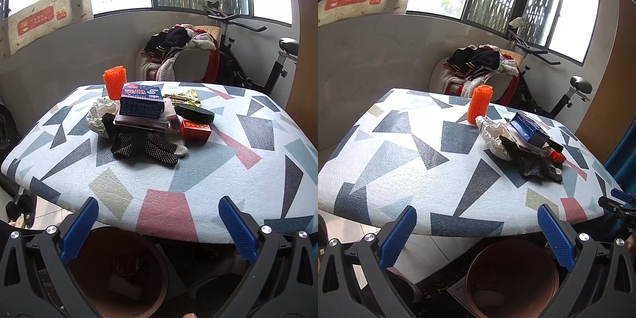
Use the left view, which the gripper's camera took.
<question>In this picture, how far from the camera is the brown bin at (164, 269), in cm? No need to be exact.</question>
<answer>Approximately 26 cm.</answer>
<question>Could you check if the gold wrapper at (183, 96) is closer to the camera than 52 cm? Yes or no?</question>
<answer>Yes.</answer>
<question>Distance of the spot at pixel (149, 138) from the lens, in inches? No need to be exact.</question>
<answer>The camera is 11 in from the spot at pixel (149, 138).</answer>
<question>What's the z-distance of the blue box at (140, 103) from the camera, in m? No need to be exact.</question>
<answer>About 0.27 m.</answer>
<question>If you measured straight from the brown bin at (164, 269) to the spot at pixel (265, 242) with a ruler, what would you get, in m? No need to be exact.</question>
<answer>That's roughly 0.29 m.</answer>
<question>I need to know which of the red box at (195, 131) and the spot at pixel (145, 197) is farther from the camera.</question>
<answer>That would be the red box at (195, 131).</answer>
